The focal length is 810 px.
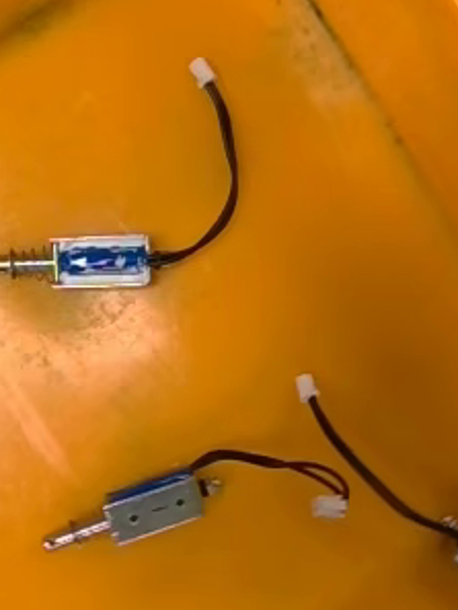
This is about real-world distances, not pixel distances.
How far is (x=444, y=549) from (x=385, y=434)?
4.6 cm

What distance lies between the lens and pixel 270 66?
0.27m

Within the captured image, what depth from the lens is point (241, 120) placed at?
266 mm

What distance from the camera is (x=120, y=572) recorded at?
26.0 cm

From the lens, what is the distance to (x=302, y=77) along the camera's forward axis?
0.27 m

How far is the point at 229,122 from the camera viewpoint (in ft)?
0.86

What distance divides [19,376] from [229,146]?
99 mm

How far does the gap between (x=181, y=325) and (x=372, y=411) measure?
2.79 inches

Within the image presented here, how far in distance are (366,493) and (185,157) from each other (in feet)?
0.42

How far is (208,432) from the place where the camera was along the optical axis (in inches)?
10.41

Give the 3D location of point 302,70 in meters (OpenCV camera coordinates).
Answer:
(0.024, -0.076, 0.269)

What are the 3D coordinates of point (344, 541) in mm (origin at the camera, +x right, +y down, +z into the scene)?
(39, 81, 270)

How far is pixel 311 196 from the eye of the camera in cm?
26.9

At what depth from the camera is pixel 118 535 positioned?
9.76 inches

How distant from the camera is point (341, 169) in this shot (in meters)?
0.27

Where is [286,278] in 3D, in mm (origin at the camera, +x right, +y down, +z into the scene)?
(19, -8, 268)

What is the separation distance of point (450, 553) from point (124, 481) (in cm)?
11.6

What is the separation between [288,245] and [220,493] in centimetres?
8.5
